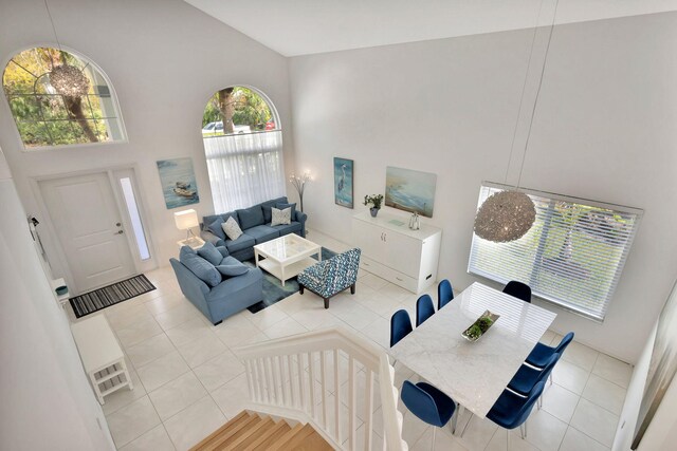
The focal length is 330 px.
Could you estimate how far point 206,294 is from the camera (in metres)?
4.85

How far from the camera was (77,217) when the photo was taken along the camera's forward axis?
5.77 metres

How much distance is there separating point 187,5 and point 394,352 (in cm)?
671

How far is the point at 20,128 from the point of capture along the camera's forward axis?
504cm

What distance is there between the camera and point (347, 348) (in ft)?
5.75

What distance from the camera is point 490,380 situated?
308cm

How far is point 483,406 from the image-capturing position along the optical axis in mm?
2844

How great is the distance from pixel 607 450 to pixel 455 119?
4.38 meters

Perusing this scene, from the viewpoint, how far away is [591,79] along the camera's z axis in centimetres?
377

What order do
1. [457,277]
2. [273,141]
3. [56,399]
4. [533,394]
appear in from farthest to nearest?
[273,141]
[457,277]
[533,394]
[56,399]

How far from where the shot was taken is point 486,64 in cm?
455

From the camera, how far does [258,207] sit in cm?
769

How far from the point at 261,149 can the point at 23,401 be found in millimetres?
7329

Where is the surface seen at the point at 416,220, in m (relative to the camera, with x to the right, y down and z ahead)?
(1.36, -0.09, 5.75)

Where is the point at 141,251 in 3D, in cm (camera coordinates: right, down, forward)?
(-394, 53, 658)

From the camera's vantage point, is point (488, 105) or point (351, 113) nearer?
point (488, 105)

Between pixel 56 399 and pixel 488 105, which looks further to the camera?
pixel 488 105

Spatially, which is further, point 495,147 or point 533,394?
point 495,147

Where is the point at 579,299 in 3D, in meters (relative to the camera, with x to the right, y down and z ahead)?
(3.24, 1.00, 4.43)

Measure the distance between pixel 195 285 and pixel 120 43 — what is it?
4.20 metres

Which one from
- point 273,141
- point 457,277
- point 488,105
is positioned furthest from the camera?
point 273,141

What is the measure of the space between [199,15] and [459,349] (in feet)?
22.9

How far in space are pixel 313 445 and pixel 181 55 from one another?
6.62m
